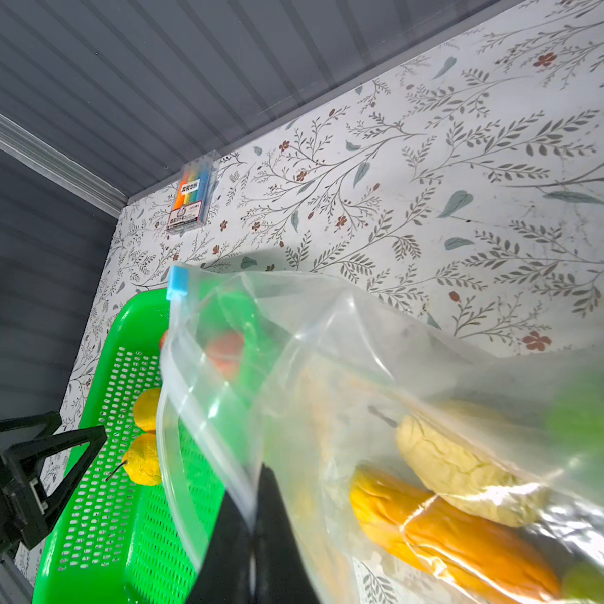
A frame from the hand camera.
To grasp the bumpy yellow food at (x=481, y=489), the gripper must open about 1.2 inches.
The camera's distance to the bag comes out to 8.3 inches.
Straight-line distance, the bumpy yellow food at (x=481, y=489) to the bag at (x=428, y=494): 1.3 inches.
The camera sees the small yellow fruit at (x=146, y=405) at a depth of 17.2 inches.
